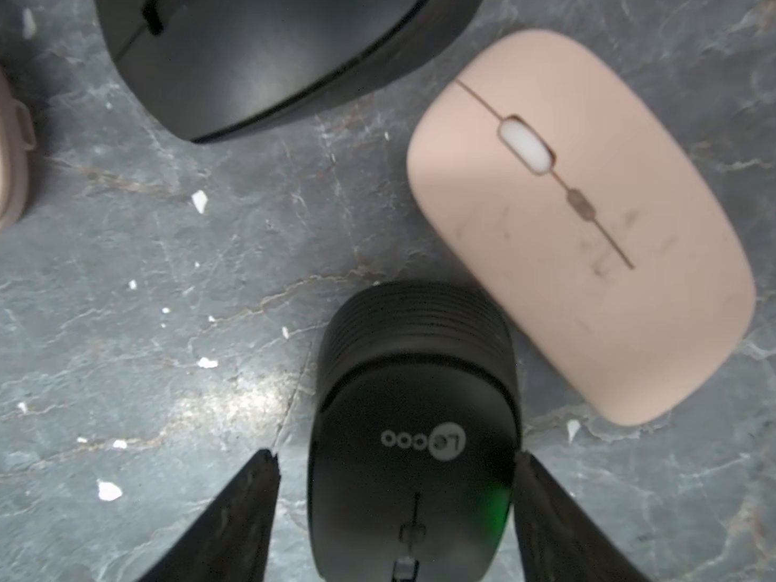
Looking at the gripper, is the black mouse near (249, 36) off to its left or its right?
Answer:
Left, judging by the image.
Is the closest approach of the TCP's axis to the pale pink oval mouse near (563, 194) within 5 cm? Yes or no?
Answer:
No
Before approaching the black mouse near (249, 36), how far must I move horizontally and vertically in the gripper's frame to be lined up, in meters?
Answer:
To line the gripper up with the black mouse near (249, 36) in its own frame, it should move 0.033 m left and 0.095 m up.
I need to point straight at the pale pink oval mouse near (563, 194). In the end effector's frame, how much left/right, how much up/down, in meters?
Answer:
In the end effector's frame, pointing the fingers straight at the pale pink oval mouse near (563, 194) calls for a shift of 0.038 m right and 0.064 m up.
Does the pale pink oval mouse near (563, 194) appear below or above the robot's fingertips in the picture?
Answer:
The pale pink oval mouse near (563, 194) appears above the robot's fingertips in the picture.
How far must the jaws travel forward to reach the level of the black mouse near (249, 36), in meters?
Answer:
Around 0.026 m forward.
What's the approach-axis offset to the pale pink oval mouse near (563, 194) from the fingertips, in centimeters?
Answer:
The pale pink oval mouse near (563, 194) is 2.0 cm ahead.
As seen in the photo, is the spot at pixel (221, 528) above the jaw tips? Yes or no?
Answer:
No.
